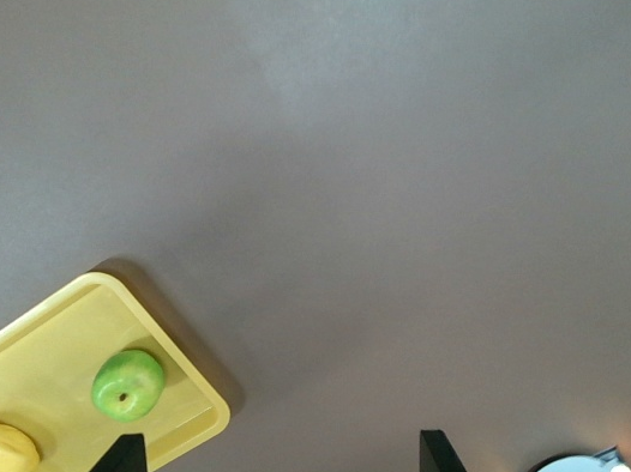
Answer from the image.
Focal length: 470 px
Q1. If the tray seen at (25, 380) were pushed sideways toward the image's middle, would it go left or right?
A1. right

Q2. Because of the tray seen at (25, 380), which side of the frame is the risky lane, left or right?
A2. left

